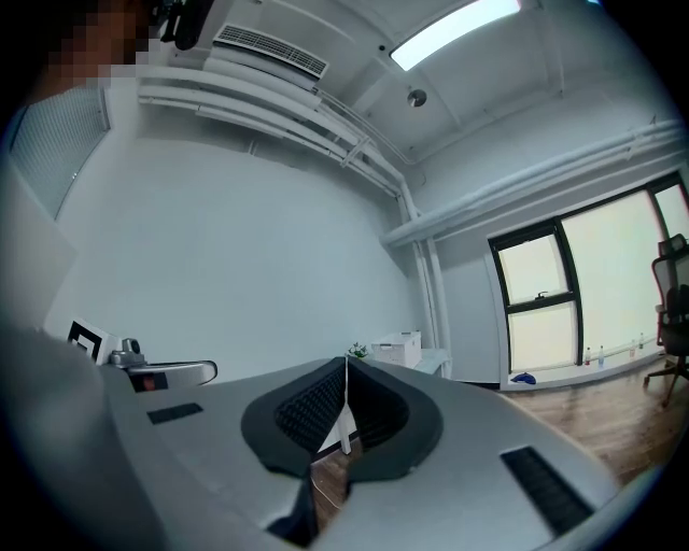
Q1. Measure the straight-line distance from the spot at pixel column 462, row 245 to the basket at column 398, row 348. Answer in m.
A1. about 1.587 m

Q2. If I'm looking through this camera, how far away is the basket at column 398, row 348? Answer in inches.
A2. about 36.8 in

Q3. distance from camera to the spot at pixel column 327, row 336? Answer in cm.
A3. about 129.0 cm

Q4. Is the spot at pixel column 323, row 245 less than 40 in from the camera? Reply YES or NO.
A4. NO

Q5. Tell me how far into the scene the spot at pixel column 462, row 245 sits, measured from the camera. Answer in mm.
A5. about 1742 mm

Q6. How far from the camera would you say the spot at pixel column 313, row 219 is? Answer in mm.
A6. about 1471 mm

